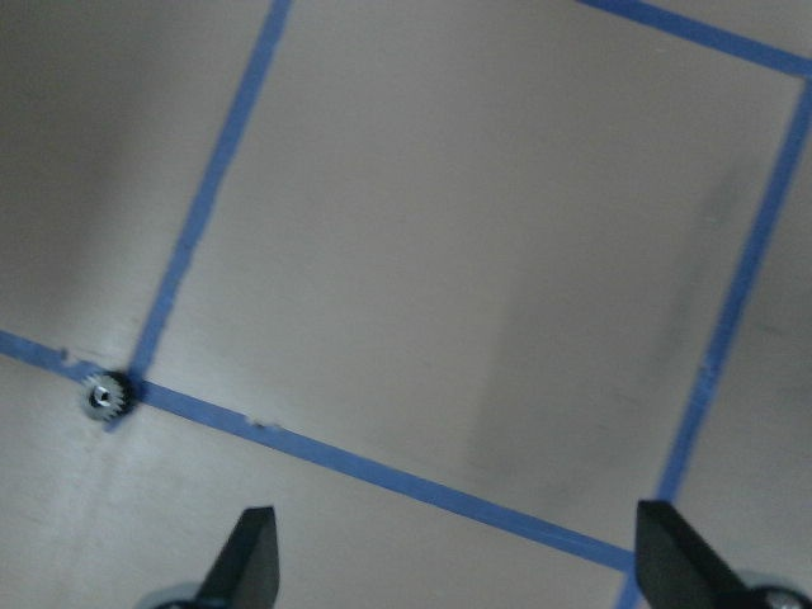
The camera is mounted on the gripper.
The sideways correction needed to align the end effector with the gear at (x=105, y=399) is 15.0 centimeters to the left.
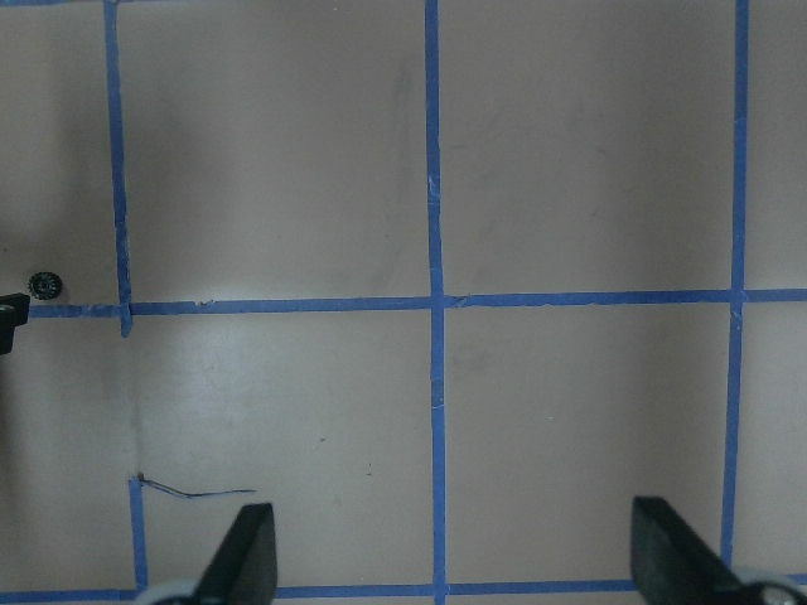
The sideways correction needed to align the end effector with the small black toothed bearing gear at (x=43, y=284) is 29.9 centimeters to the left.
